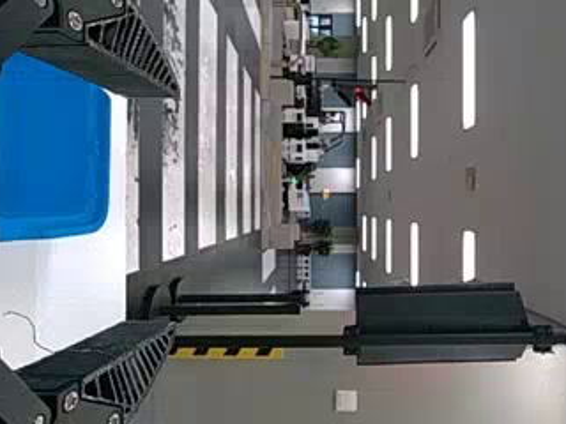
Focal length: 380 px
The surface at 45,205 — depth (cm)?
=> 30.1 cm
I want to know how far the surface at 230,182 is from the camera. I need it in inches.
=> 164.6 in
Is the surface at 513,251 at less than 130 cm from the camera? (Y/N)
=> N
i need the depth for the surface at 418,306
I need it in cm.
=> 155.6 cm
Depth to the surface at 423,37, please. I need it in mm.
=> 5654 mm
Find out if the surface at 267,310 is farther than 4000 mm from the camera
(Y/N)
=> N
